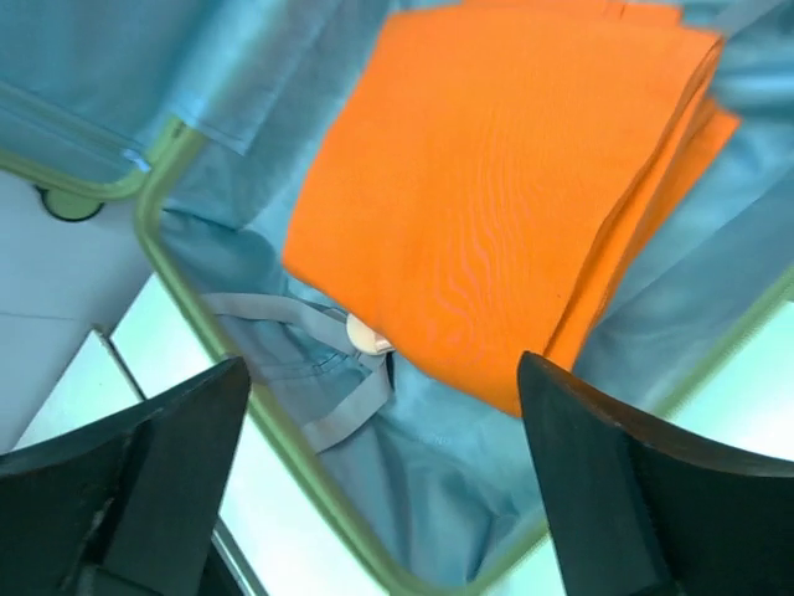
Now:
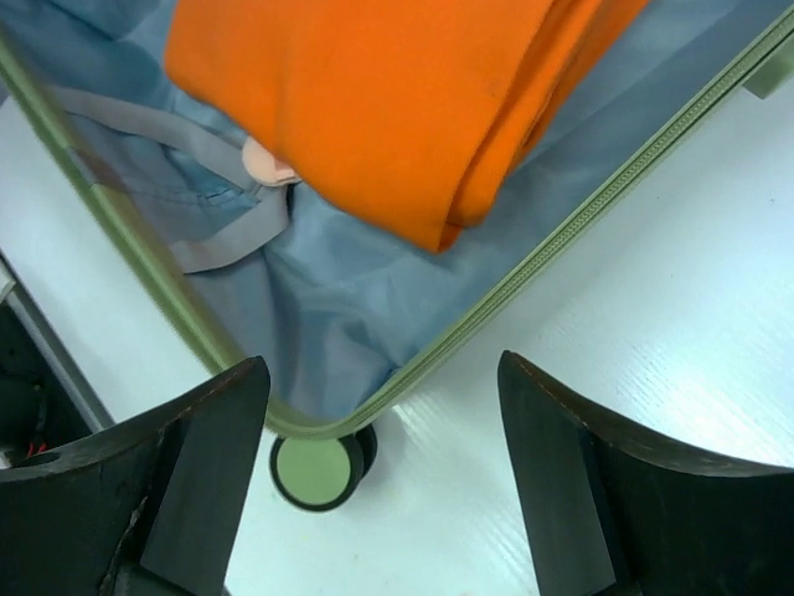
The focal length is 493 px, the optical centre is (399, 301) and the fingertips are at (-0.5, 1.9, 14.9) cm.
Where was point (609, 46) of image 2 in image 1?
[654, 230]
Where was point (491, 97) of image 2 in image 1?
[558, 297]
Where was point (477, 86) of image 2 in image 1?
[545, 287]
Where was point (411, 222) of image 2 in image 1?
[498, 395]
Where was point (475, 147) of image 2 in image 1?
[548, 338]
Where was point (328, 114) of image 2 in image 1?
[420, 305]
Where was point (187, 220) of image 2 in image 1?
[309, 396]
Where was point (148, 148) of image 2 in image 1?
[271, 329]
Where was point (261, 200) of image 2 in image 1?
[364, 366]
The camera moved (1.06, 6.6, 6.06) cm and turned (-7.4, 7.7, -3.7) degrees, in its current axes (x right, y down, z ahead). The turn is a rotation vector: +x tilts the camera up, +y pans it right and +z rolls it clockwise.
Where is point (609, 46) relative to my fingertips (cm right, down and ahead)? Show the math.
In image 1: (654, 230)
Lens distortion: small
Without the rotation = (654, 230) rotated by (7.4, -7.7, 3.7) degrees = (586, 184)
Parallax in y = 184 − 46 = 138 px
Pixels from centre = 184 − 301 = -117 px
Depth = (focal length × move down − pixels from centre × move ahead) ÷ parallax = (493 × 6.6 − (-117) × 6.06) ÷ 138 = (3253.8 − (-709.02)) ÷ 138 = 3962.82 ÷ 138 = 28.7 cm
Right of the camera ≈ 12.4 cm
Down from the camera ≈ -15.1 cm
From the fingertips = (right, down, depth) − fingertips = (12.4, -15.1, 28.7) − (-0.5, 1.9, 14.9) = (12.9, -17.0, 13.8) cm
Would closing now pinch that exact spot? no
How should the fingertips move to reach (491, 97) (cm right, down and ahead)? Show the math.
In image 1: (558, 297)
Lens distortion: small
Without the rotation = (558, 297) rotated by (7.4, -7.7, 3.7) degrees = (490, 242)
Parallax in y = 242 − 97 = 145 px
Pixels from centre = 242 − 301 = -59 px
Depth = (focal length × move down − pixels from centre × move ahead) ÷ parallax = (493 × 6.6 − (-59) × 6.06) ÷ 145 = (3253.8 − (-357.54)) ÷ 145 = 3611.34 ÷ 145 = 24.9 cm
Right of the camera = (x − centre x) × depth ÷ focal length = (491 − 399) × 24.9 ÷ 493 = 4.6 cm
Down from the camera = (y − centre y) × depth ÷ focal length = (97 − 301) × 24.9 ÷ 493 = -10.3 cm
From the fingertips = (right, down, depth) − fingertips = (4.6, -10.3, 24.9) − (-0.5, 1.9, 14.9) = (5.1, -12.2, 10.0) cm
Would closing now pinch that exact spot? no
